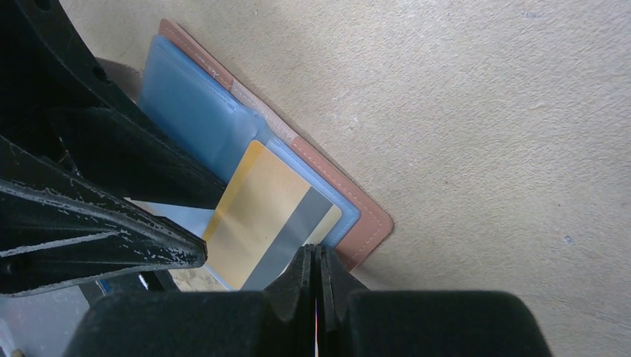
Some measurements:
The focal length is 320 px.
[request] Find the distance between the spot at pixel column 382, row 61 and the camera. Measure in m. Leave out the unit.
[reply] 0.123
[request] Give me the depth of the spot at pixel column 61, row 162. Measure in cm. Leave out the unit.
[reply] 15.6
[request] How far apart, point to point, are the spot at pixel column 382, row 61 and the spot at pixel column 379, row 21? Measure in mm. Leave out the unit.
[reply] 14
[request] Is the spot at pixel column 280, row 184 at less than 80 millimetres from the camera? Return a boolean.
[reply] False
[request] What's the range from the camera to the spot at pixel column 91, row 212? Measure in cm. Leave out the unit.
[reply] 11.6
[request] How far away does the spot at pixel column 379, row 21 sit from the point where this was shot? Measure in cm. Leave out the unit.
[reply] 12.0
